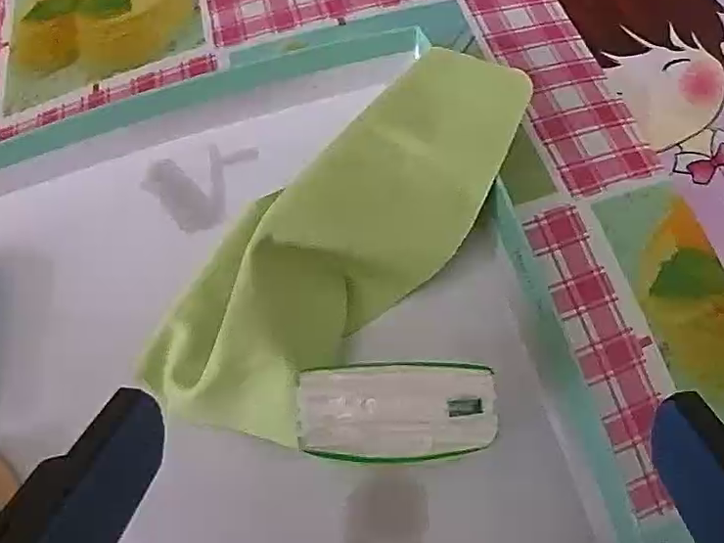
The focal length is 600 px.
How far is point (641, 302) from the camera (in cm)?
20.7
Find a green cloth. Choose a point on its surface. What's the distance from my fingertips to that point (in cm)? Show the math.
Where the fingertips would meet: at (407, 384), depth ≈ 12.9 cm
Green cloth: at (329, 251), depth ≈ 18.8 cm
Forward = object depth − fingertip depth = 18.8 − 12.9 = 5.9 cm
Right of the fingertips ≈ -2.4 cm
Down from the fingertips ≈ -2.6 cm
Distance = √(forward² + right² + down²) = √(5.9² + (-2.4)² + (-2.6)²) = 6.9 cm
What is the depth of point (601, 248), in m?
0.217
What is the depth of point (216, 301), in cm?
19.7
